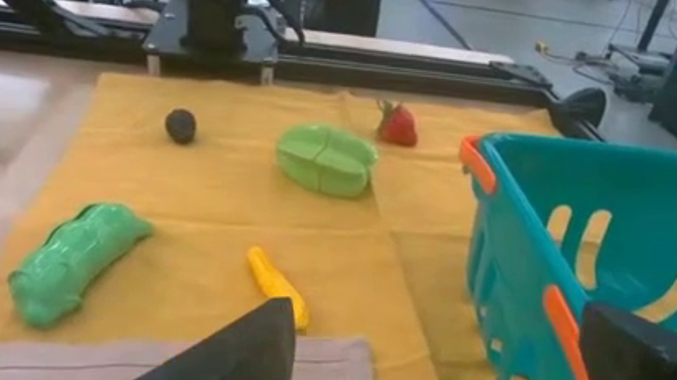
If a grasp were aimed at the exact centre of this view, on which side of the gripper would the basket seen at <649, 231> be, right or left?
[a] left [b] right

[b] right

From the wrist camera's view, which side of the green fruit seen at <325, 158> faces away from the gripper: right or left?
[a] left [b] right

[a] left

